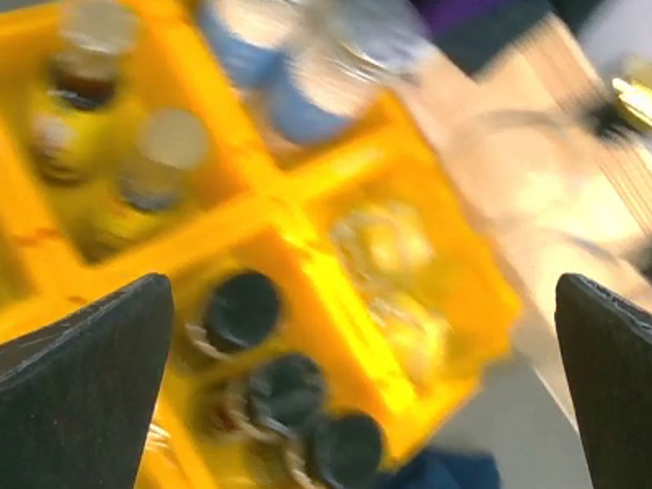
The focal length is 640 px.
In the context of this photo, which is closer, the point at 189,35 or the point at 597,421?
the point at 597,421

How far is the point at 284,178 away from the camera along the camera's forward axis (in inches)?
14.94

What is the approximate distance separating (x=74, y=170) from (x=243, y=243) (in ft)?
0.341

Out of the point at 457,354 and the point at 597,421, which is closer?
the point at 597,421

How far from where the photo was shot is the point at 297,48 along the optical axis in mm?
376

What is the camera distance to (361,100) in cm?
37.8

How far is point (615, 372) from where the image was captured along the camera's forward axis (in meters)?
0.111

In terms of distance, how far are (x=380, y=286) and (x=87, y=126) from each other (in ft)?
0.681

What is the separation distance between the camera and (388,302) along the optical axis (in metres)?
0.429

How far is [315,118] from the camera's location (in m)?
0.399

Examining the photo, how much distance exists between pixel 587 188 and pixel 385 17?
35.5 centimetres

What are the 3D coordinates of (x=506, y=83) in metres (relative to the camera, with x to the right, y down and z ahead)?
(0.176, -0.157, 0.604)

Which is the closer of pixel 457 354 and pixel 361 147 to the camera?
pixel 361 147

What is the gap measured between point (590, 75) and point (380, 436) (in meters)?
0.437

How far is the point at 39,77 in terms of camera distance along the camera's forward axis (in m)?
0.407

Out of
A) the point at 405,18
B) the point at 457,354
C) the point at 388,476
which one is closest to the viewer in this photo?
the point at 405,18

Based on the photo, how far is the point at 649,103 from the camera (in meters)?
0.251

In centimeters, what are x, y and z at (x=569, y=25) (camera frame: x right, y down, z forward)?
(25.0, -22.5, 62.3)

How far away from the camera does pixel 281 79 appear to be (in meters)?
0.398

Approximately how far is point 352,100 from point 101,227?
15.6 cm

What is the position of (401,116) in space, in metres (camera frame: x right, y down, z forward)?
(0.052, -0.088, 0.431)

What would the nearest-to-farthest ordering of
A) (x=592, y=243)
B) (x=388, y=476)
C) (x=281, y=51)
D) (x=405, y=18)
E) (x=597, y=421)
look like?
1. (x=597, y=421)
2. (x=405, y=18)
3. (x=281, y=51)
4. (x=388, y=476)
5. (x=592, y=243)

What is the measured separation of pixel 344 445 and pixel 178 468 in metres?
0.079
